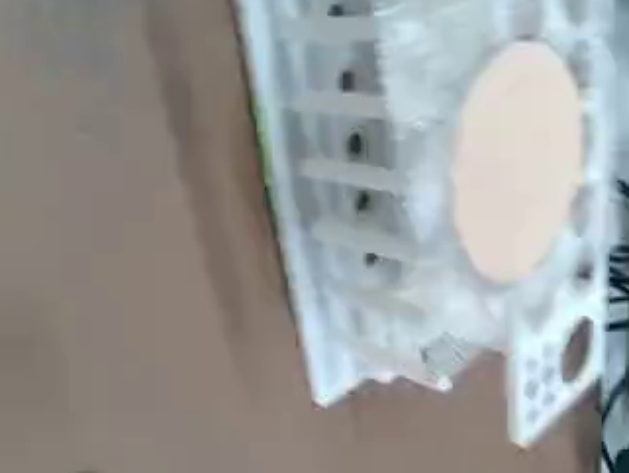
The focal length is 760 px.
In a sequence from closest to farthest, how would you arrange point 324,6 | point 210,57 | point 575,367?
point 210,57 → point 324,6 → point 575,367

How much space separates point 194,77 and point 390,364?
14.3 centimetres

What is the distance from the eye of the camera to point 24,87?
9.71 inches

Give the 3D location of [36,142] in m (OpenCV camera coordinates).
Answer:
(-0.091, -0.031, 0.253)

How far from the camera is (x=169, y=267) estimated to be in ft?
0.963

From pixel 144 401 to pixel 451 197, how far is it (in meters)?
0.146

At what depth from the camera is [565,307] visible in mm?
306

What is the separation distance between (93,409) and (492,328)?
15.3cm

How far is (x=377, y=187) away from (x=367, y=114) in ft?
0.090

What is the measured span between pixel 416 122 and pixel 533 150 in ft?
0.211

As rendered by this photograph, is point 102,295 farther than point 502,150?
Yes

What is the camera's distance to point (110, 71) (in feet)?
0.868

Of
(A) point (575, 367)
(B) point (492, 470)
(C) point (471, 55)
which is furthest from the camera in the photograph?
(B) point (492, 470)

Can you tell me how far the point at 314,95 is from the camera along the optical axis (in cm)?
30.2

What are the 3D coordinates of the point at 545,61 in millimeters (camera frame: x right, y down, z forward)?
(80, -61, 261)

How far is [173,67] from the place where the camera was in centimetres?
27.9

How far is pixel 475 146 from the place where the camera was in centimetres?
24.3

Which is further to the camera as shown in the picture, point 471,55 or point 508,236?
point 508,236

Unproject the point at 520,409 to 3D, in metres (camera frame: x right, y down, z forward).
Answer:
(0.083, 0.069, 0.298)

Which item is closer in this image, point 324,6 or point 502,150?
point 502,150

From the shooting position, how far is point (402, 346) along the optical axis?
0.314m

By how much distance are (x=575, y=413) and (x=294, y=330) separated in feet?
0.948

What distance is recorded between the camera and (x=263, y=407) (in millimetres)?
337
